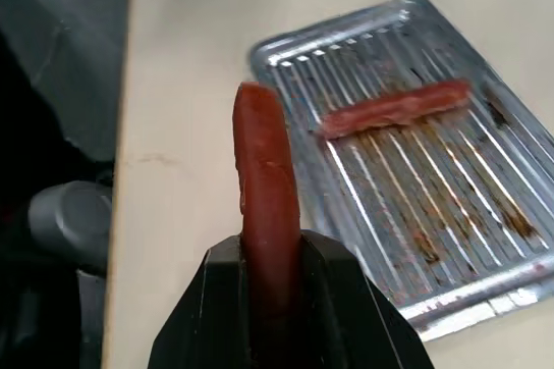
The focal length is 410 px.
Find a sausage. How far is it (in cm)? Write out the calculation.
Pixel: (397, 109)
Opposite edges: (320, 128), (469, 91)
Apparent size = √((469 − 320)² + (128 − 91)²) = 154 px
Actual size ≈ 9.1 cm
Distance from the camera = focal length × actual size / apparent size = 410 × 9.1 / 154 = 24.2 cm
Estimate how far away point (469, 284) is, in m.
0.21
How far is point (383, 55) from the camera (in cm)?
28.1
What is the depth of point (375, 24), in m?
0.29
